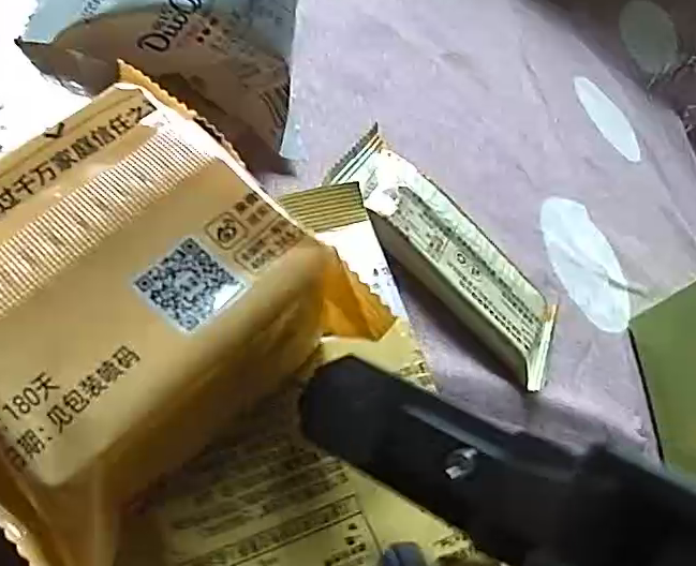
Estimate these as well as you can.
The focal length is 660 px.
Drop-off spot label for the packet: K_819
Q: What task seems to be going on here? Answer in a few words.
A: Picking up packaged items
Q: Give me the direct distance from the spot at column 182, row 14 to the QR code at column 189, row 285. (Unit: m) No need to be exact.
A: Straight line: 0.09 metres.
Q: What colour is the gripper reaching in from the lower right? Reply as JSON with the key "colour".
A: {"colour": "black"}
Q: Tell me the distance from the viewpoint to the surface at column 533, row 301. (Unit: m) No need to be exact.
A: I'd estimate 0.22 metres.
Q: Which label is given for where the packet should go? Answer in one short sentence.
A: The packet should go to K_819.
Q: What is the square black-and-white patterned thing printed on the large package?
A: It is a QR code.
